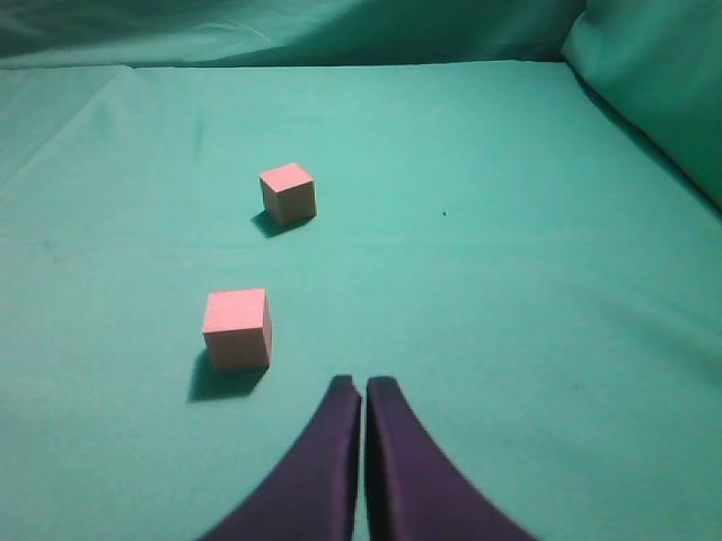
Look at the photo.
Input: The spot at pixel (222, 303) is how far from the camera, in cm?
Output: I'd estimate 29.3 centimeters.
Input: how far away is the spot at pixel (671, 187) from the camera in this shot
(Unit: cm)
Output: The camera is 41.4 centimeters from the spot at pixel (671, 187).
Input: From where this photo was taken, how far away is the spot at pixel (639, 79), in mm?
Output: About 477 millimeters.
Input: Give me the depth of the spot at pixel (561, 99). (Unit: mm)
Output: About 547 millimeters.
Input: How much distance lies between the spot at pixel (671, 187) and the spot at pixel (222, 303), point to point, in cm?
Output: 33.4 centimeters or so.
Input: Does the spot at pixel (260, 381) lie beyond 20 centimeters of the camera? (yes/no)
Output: Yes
